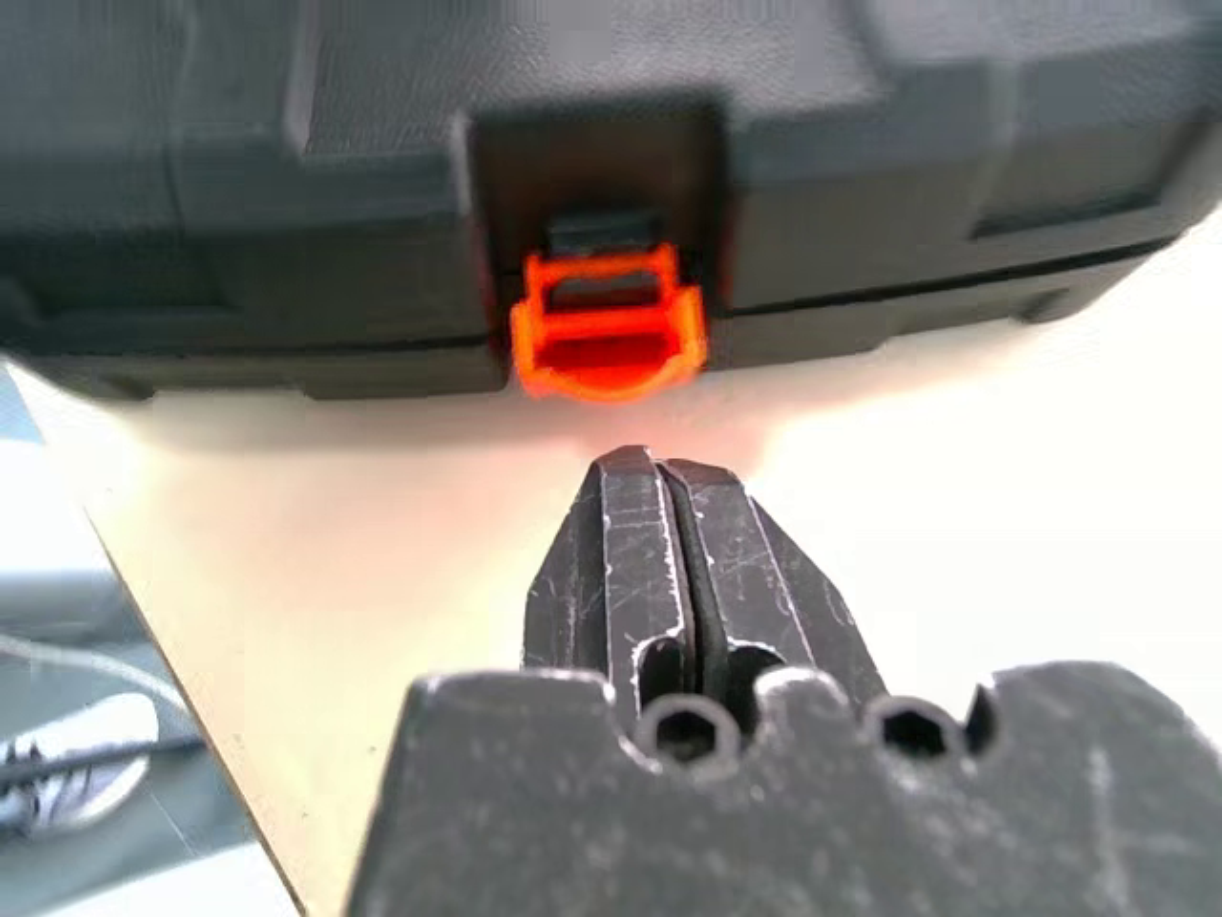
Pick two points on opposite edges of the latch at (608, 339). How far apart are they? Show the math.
Real size ≈ 2.1 cm
Opposite edges: (600, 257), (614, 400)
Size in pixels = √((614 - 600)² + (400 - 257)²) = 144 px
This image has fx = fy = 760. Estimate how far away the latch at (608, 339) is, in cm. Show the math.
Depth = focal length × real size / size in pixels = 760 × 2.1 / 144 = 11.1 cm
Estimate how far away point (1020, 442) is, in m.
0.146
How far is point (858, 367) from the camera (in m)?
0.152
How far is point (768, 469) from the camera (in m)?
0.142
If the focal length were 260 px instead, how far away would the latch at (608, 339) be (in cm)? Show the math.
Depth = focal length × real size / size in pixels = 260 × 2.1 / 144 = 3.8 cm
